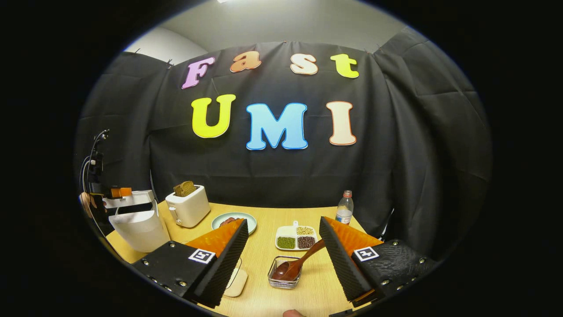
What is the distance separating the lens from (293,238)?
0.442 m

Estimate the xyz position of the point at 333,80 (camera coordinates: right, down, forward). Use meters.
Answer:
(0.330, -0.587, 0.728)

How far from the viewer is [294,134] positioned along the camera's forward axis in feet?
2.521

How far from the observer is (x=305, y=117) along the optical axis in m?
0.757

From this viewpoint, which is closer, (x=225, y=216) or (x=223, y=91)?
(x=225, y=216)

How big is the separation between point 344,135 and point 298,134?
26.3 centimetres

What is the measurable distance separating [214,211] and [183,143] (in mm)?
564

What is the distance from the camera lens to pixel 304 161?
777 mm

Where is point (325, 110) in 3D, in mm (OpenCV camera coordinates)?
(251, -329, 745)

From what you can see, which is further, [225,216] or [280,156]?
[280,156]

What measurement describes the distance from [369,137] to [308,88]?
0.492 meters

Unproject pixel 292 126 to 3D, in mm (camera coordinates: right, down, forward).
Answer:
(56, -216, 765)

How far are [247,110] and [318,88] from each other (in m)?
0.454

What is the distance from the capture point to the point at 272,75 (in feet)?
2.440

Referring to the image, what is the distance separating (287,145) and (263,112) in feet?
0.841

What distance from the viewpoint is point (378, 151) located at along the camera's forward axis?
2.211ft

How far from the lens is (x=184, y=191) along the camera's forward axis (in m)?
0.486

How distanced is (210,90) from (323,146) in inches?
33.25

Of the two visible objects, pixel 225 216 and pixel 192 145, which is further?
pixel 192 145

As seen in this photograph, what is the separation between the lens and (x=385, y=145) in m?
0.652

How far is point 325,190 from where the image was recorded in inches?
30.69
